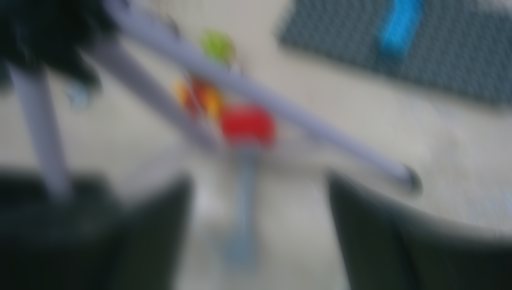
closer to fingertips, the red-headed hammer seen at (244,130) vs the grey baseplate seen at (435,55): The red-headed hammer.
